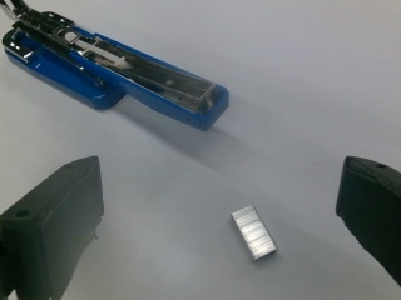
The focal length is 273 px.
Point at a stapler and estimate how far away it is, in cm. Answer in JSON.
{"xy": [118, 71], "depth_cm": 16.6}
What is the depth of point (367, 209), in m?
0.080
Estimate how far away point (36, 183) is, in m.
0.168
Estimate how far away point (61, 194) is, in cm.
6.9
